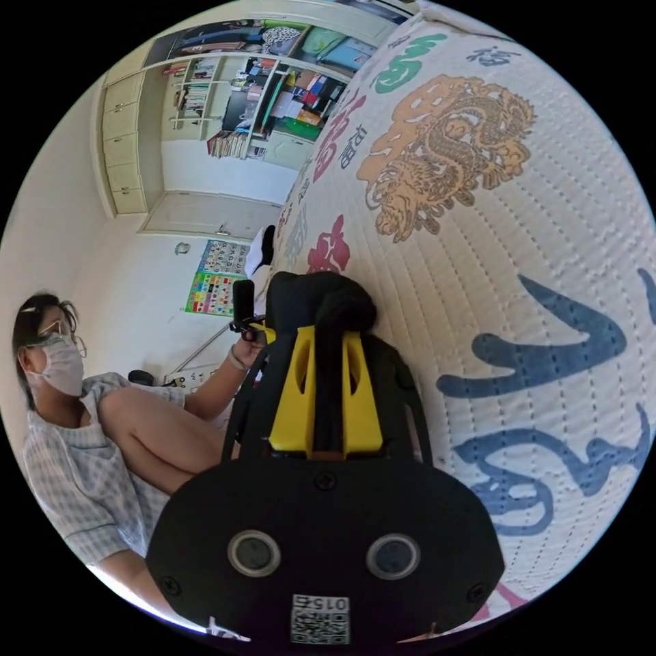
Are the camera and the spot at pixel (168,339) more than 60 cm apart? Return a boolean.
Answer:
True
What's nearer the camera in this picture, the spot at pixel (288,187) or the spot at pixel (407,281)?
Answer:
spot at pixel (407,281)
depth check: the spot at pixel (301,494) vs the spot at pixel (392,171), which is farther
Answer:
spot at pixel (392,171)
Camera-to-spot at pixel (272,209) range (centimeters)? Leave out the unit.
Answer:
257.1
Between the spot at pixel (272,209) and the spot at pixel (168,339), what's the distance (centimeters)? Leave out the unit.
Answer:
237.5
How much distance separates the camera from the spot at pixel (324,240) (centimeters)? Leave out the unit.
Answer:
24.2
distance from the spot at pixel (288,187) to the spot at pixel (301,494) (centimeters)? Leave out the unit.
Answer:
329.4
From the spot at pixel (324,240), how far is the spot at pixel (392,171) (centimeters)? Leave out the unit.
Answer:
13.3
